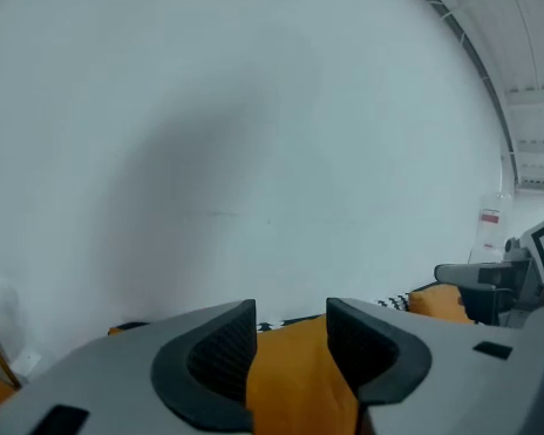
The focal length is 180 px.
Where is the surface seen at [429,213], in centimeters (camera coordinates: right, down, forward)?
(71.3, -1.3, 62.4)

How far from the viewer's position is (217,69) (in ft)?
0.904

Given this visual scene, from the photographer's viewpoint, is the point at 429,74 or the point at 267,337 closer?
the point at 267,337

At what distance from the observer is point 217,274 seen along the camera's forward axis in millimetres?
337

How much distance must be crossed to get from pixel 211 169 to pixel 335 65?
1.581 ft

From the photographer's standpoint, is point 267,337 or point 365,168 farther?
point 365,168

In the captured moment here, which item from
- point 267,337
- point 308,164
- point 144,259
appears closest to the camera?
point 144,259

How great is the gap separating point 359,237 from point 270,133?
0.399m

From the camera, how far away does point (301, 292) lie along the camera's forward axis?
47.0 cm

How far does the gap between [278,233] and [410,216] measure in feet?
1.857

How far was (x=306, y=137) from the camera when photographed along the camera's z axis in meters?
0.411

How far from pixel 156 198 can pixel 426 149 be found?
3.058 ft

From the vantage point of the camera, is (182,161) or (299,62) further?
(299,62)

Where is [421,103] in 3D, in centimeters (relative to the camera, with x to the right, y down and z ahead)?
(64.1, -50.4, 53.1)

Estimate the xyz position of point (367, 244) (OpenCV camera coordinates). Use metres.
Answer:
(0.310, 0.090, 0.524)

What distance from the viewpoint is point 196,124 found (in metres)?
0.277

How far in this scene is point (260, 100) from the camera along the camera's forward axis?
34.5cm

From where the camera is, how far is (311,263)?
466mm

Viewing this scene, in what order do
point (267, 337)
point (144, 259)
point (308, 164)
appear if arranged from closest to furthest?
point (144, 259), point (267, 337), point (308, 164)

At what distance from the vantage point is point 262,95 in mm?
344

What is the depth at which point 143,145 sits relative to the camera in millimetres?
231

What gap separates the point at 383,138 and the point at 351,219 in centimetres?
31.2

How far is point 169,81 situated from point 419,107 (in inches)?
34.91
